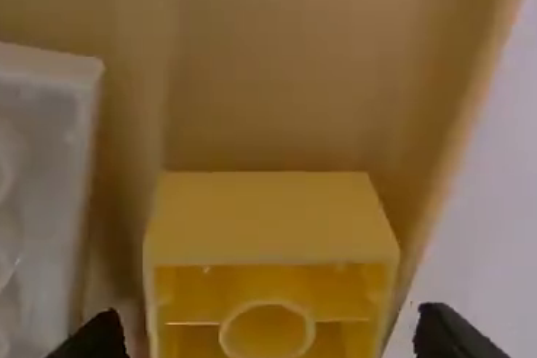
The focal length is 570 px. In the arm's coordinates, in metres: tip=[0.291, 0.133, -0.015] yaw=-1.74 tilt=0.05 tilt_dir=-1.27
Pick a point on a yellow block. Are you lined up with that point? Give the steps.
Yellow block: at (272, 217)
Spot straight below the gripper: (274, 338)
Gap right in the picture ≈ -0.001 m
Gap up in the picture ≈ 0.029 m
Picture right, in the arm's axes = (cos(yaw), sin(yaw)) = (cos(-1.74), sin(-1.74)) = (-0.168, -0.986)
Picture up, in the arm's axes = (-sin(yaw), cos(yaw)) = (0.986, -0.168)
Move = gap right * picture right + gap up * picture up = -0.001 * (-0.168, -0.986) + 0.029 * (0.986, -0.168) = (0.029, -0.004) m
New position = tip + move = (0.291, 0.133) + (0.029, -0.004) = (0.320, 0.129) m
Distance to move = sqrt(0.029^2 + (-0.004)^2) = 0.029 m
Lined up (within 0.02 m)? 0.029 >= 0.02, so no
